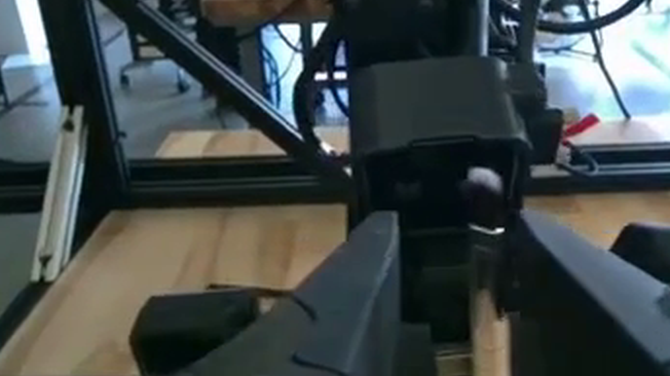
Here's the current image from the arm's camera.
- For this image, determine the depth of the surface at x=248, y=246. I need it in m. Round it. Leave out the unit.
= 0.6
- how far apart the surface at x=445, y=351 and the surface at x=600, y=102
I need it in m. Round it. Leave out the unit.
= 3.0
- Pick the nearer of the surface at x=639, y=106 and the surface at x=8, y=78.
= surface at x=639, y=106
- What's the camera-distance offset of the surface at x=445, y=351 beyond the surface at x=330, y=273 in m? Round it. Leave out the unit.
= 0.1
- Along the viewing direction, how far away is the surface at x=600, y=102 in m? Round it. Leave out the unit.
= 2.9
- Looking at this photo, what's the depth of the surface at x=657, y=39 in m? Round it. Leave out the unit.
= 3.7
